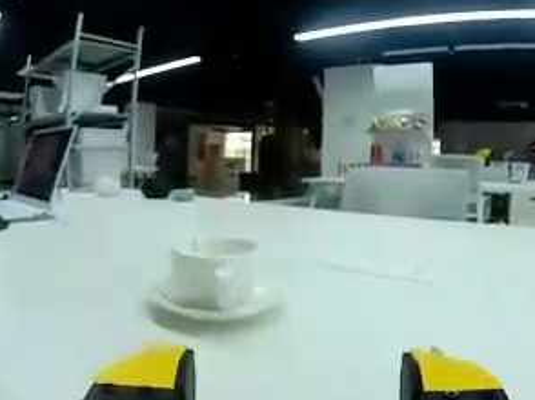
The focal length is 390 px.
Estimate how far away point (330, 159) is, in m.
5.24
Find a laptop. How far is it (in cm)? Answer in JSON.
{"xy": [30, 202], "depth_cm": 92.5}
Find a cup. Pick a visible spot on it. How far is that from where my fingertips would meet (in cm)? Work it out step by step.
Where the fingertips would meet: pixel (328, 330), depth ≈ 12.8 cm
Cup: pixel (211, 271), depth ≈ 35.4 cm
Forward = object depth - fingertip depth = 35.4 - 12.8 = 22.6 cm
Right of the fingertips ≈ -9.2 cm
Down from the fingertips ≈ 3.9 cm
Total distance = √(forward² + right² + down²) = √(22.6² + (-9.2)² + 3.9²) = 24.7 cm
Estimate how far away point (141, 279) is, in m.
0.49
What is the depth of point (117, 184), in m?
1.59
